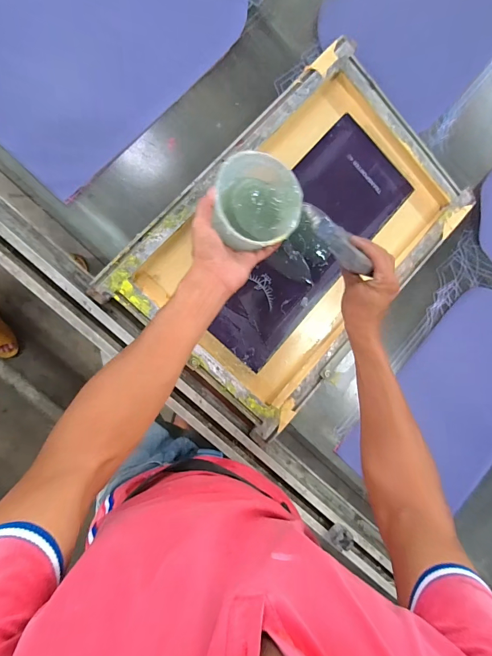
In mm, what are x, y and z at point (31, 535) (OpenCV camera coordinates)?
(-144, 139, 231)

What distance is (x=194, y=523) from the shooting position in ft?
1.01

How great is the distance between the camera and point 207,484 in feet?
1.46

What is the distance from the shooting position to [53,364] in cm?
122.5

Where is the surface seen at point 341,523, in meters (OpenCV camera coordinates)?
(0.181, 0.368, 0.651)

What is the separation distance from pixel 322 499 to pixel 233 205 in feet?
1.84

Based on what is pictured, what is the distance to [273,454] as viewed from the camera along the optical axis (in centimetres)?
64.8

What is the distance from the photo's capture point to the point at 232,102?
0.61 metres

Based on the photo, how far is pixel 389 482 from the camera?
0.42 m

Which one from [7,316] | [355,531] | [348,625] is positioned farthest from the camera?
[7,316]

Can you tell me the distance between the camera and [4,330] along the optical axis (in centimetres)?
117.1

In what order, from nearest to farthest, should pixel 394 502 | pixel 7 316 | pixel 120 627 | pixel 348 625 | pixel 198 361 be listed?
pixel 120 627
pixel 348 625
pixel 394 502
pixel 198 361
pixel 7 316

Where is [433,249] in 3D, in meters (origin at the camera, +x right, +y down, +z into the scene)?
(0.373, -0.156, 0.688)

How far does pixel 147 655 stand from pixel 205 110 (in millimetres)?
698

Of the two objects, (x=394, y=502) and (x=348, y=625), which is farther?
(x=394, y=502)

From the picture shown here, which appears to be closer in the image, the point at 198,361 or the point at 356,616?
the point at 356,616

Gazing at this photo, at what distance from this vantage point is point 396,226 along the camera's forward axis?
689 mm

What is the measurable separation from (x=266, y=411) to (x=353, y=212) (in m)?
0.42

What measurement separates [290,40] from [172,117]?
27.5 cm

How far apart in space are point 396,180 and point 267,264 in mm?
321

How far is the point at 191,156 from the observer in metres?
0.61

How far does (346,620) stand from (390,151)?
0.73m

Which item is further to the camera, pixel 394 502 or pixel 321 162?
pixel 321 162
